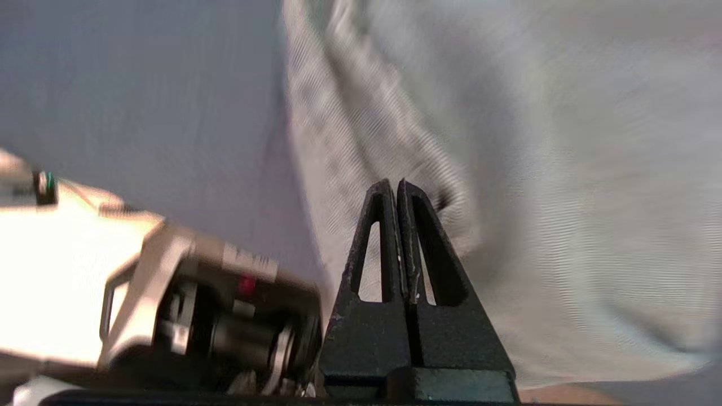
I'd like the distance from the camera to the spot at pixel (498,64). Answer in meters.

~0.186 meters

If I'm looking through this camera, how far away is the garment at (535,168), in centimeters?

~18.5 centimeters

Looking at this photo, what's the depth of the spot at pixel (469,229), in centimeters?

~19.8 centimeters

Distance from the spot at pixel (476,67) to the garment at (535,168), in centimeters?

~6.1 centimeters

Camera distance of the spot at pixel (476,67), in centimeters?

~19.0 centimeters

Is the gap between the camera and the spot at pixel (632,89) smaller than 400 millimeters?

yep

